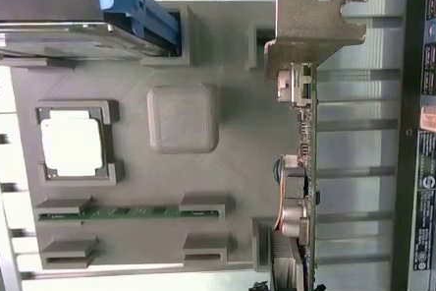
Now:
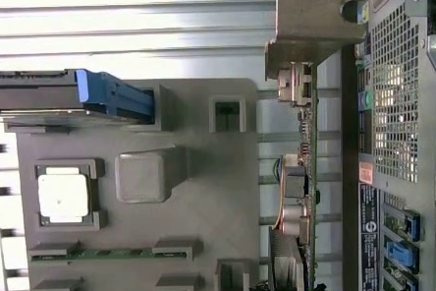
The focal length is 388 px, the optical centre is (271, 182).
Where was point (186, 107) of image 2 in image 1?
[215, 37]
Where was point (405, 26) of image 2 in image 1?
out of view
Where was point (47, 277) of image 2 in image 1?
[58, 238]
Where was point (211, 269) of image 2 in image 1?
[246, 230]
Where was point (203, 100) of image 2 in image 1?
[239, 29]
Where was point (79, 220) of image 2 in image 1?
[91, 173]
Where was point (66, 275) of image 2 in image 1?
[79, 236]
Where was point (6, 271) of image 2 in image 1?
[10, 231]
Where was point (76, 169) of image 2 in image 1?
[85, 112]
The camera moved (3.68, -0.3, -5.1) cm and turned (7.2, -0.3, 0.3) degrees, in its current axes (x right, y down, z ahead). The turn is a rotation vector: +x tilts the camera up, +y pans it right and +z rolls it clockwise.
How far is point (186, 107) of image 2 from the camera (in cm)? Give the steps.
Same point in image 1: (215, 37)
Lens distortion: small
Without the rotation = (215, 37) rotated by (-7.2, 0.3, -0.3) degrees = (219, 91)
Parallax in x = 219 - 186 = 33 px
Pixels from centre = 219 - 271 = -52 px
Depth = (focal length * move right - pixels from centre * move ahead) / parallax = (388 * 3.68 - (-52) * (-5.1)) / 33 = (1427.84 - 265.2) / 33 = 1162.64 / 33 = 35.2 cm
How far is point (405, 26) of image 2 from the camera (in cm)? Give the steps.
Same point in image 1: out of view, so can't triangulate
Depth by eye ≈ 24.1 cm
